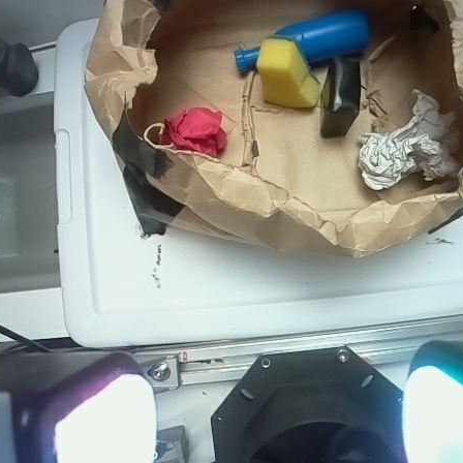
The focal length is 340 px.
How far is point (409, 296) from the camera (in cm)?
27.1
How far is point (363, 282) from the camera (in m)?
0.272
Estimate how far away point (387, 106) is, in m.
0.282
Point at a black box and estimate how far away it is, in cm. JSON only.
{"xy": [341, 96], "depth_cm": 24.0}
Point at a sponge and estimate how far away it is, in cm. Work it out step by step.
Location: (286, 74)
Edges: (288, 39), (288, 107)
Size in the image = 107 - 39 = 68 px
Real size ≈ 5.3 cm
Depth = focal length * real size / size in the image = 340 * 5.3 / 68 = 26.5 cm
